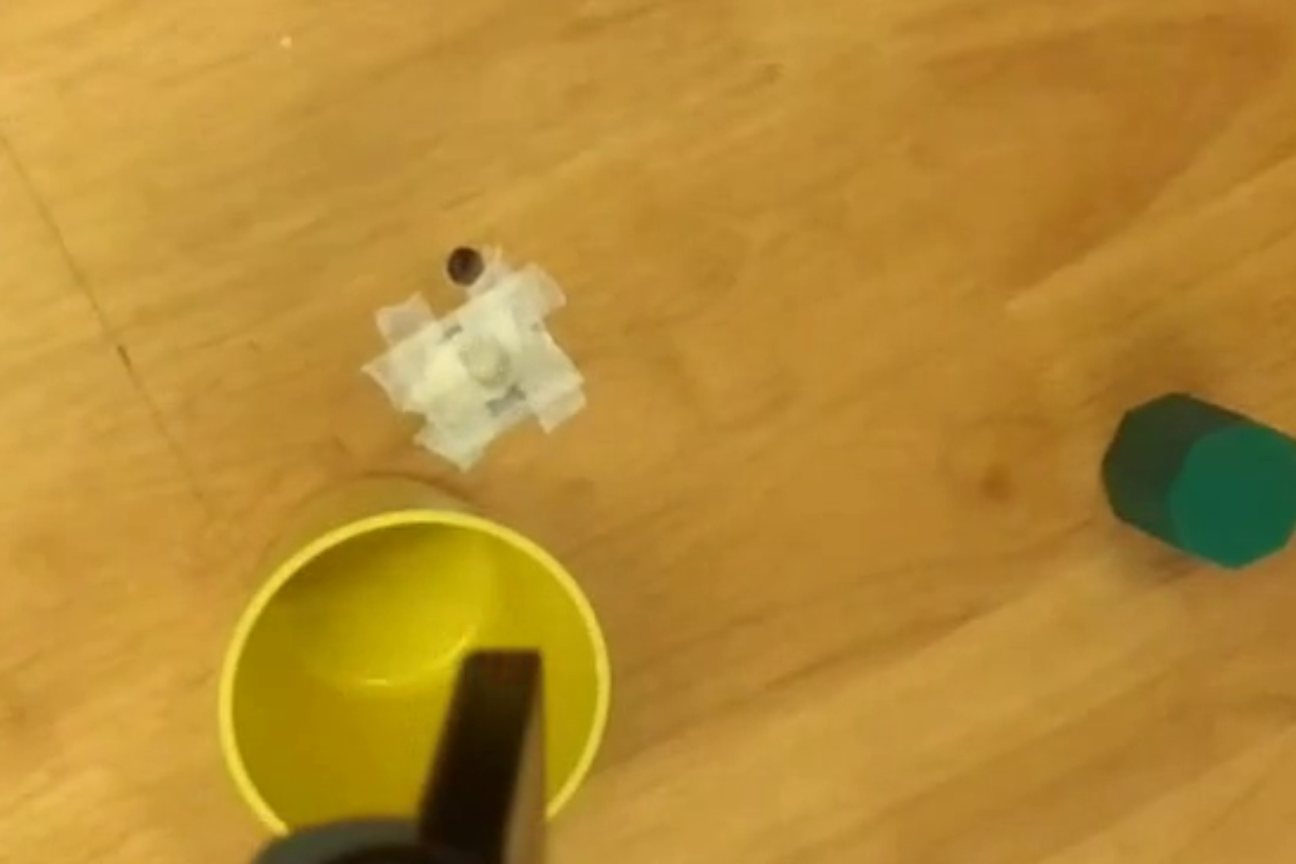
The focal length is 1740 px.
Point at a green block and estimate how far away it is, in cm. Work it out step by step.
Pixel: (1202, 467)
Opposite edges: (1178, 547), (1234, 412)
Span in pixels = sqrt((1234 - 1178)^2 + (547 - 412)^2) = 146 px
True span ≈ 3.6 cm
Distance = focal length * true span / span in pixels = 1740 * 3.6 / 146 = 42.9 cm
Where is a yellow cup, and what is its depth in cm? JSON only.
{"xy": [401, 585], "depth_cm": 42.4}
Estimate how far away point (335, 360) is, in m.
0.412
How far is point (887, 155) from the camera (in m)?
0.432
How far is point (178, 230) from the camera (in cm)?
39.6
